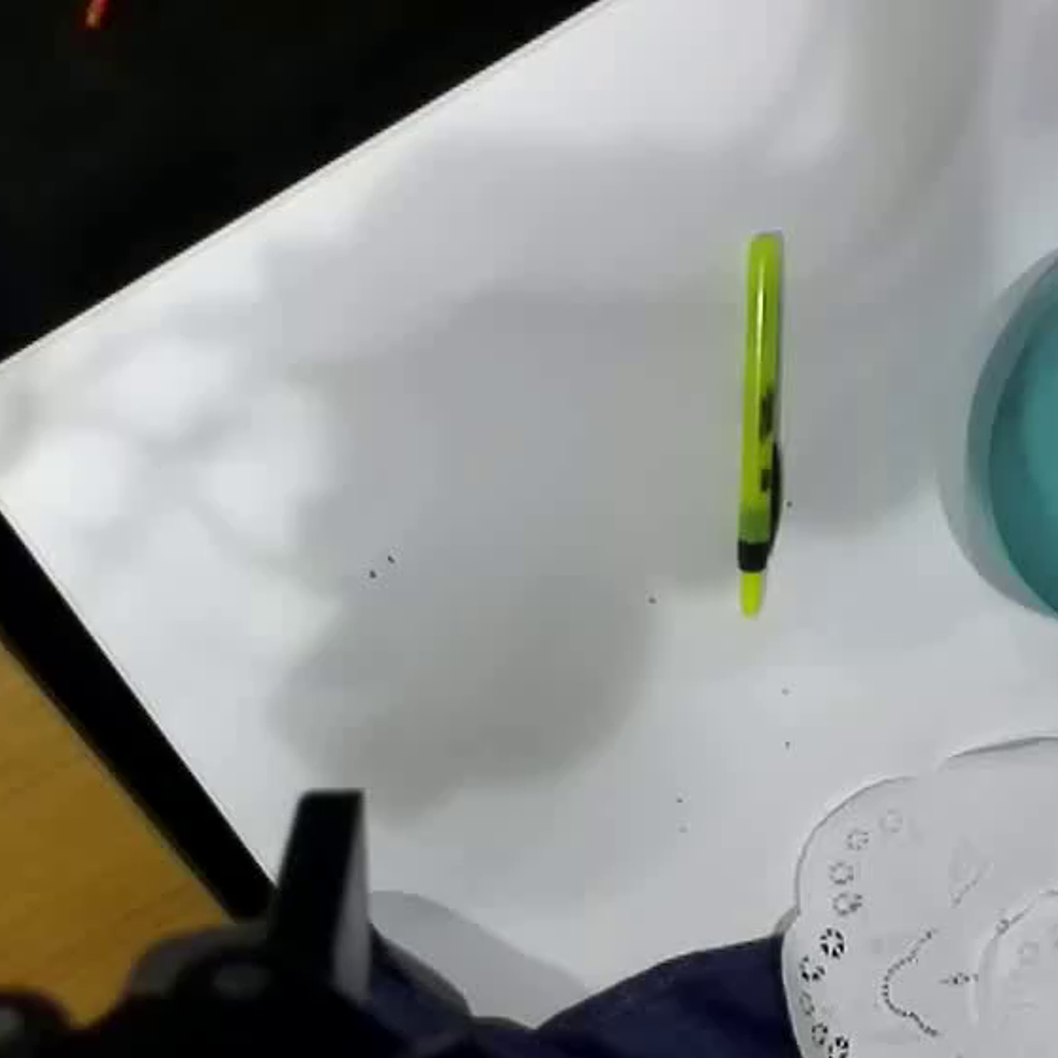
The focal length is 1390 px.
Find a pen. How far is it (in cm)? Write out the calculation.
Pixel: (761, 347)
Edge pixels: (755, 614), (770, 234)
Span in pixels = sqrt((770 - 755)**2 + (614 - 234)**2) = 380 px
Physical span ~ 15.5 cm
Depth = focal length * physical span / span in pixels = 1390 * 15.5 / 380 = 56.7 cm
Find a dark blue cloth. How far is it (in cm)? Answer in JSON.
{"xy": [669, 1057], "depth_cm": 65.9}
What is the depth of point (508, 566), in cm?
58.8
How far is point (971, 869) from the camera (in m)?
0.650
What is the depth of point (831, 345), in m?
0.565
